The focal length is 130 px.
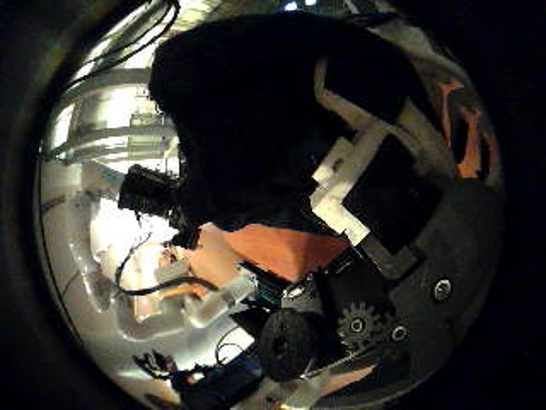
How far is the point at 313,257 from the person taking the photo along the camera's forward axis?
28.0 cm

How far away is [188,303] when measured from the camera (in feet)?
1.22

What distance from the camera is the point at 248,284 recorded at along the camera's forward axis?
0.52 meters

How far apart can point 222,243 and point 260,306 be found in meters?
1.85

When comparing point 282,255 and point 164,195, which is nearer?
point 164,195

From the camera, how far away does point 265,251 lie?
1.253 feet

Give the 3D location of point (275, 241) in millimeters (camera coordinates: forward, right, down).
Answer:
(348, 19, 110)

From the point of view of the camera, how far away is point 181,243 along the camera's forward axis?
0.893ft

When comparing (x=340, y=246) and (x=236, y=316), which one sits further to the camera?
(x=236, y=316)

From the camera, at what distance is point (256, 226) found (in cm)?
38.7

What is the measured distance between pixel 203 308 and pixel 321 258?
1.557 ft

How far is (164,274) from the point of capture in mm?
4101

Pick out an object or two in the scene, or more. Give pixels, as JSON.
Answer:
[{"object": "garment", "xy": [256, 94]}]

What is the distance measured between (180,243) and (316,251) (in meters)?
0.33

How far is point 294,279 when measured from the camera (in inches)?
12.85

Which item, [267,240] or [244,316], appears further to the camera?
[244,316]

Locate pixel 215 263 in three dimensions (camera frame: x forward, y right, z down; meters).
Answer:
(2.667, -1.218, 1.431)

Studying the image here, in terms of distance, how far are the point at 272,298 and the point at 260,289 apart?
70 mm
